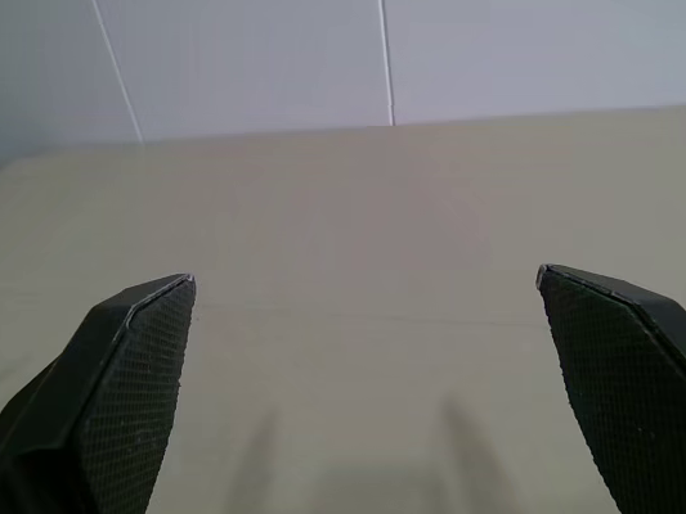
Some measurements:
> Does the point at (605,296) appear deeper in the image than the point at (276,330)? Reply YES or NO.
NO
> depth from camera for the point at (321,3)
22.2 inches
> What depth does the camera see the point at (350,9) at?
22.0 inches
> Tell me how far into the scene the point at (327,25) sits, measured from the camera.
22.7 inches
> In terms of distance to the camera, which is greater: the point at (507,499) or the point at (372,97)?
the point at (372,97)
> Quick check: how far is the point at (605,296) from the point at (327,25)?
22.4 inches
